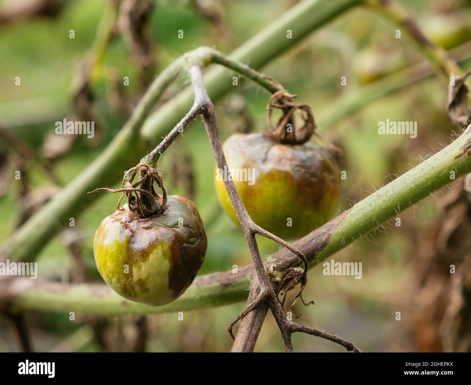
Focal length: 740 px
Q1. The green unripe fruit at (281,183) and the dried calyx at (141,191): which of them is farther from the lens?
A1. green unripe fruit

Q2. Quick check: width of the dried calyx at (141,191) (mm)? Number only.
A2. 16

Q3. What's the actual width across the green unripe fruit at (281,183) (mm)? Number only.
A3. 45

